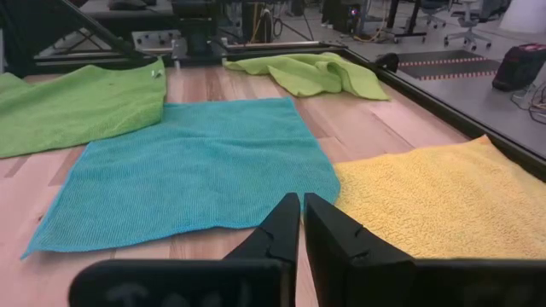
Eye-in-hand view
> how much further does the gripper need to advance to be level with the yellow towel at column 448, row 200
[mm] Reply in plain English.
About 155mm, forward only.
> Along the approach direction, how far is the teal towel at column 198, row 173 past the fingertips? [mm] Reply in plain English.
I'd say 194mm.
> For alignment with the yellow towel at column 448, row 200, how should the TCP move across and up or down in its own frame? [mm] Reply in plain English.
Move 170mm right and 89mm down.
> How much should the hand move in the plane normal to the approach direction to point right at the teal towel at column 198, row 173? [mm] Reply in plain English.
Shift 98mm left and 75mm down.
